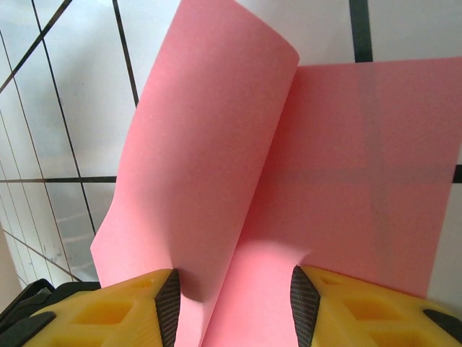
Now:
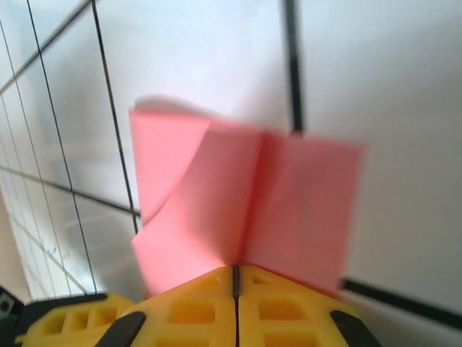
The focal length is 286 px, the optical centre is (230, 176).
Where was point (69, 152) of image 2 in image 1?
[77, 137]
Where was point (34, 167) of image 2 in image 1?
[35, 171]
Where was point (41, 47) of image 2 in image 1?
[44, 32]
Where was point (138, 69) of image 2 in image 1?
[158, 17]
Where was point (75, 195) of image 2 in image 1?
[84, 184]
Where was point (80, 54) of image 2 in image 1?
[90, 24]
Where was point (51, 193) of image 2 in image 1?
[56, 192]
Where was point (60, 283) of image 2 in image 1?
hidden
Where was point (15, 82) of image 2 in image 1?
[14, 82]
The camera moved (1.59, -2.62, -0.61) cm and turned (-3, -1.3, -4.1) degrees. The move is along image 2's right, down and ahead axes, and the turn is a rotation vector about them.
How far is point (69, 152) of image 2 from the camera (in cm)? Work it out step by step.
In image 1: (77, 137)
Lens distortion: small
Without the rotation = (77, 137) rotated by (3, 1.3, 4.1) degrees = (88, 112)
Parallax in y = 112 - 152 = -40 px
Pixels from centre = 112 - 176 = -64 px
Depth = (focal length * move down - pixels from centre * move ahead) / parallax = (286 * (-2.62) - (-64) * (-0.61)) / (-40) = (-749.32 - 39.04) / (-40) = -788.36 / (-40) = 19.7 cm
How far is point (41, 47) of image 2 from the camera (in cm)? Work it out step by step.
In image 1: (44, 32)
Lens distortion: small
Without the rotation = (44, 32) rotated by (3, 1.3, 4.1) degrees = (59, 2)
Parallax in y = 2 - 47 = -45 px
Pixels from centre = 2 - 176 = -174 px
Depth = (focal length * move down - pixels from centre * move ahead) / parallax = (286 * (-2.62) - (-174) * (-0.61)) / (-45) = (-749.32 - 106.14) / (-45) = -855.46 / (-45) = 19.0 cm
